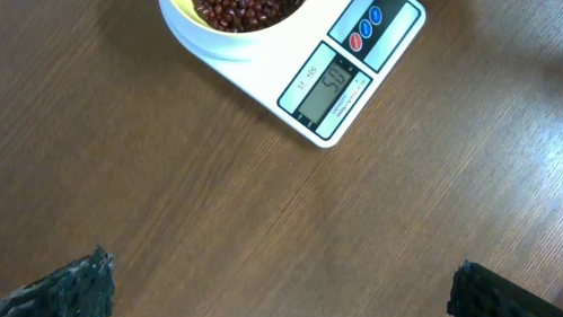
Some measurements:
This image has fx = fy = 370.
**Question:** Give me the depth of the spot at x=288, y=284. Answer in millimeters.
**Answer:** It's 324 millimeters away.

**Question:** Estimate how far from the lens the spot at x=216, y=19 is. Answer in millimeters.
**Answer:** I'd estimate 286 millimeters.

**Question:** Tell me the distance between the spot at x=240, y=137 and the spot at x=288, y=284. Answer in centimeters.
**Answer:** ~14 centimeters

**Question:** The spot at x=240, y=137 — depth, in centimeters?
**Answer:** Its depth is about 33 centimeters.

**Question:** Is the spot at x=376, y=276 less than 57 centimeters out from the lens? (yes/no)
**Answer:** Yes

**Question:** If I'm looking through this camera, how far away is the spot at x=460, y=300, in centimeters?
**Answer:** Approximately 10 centimeters.

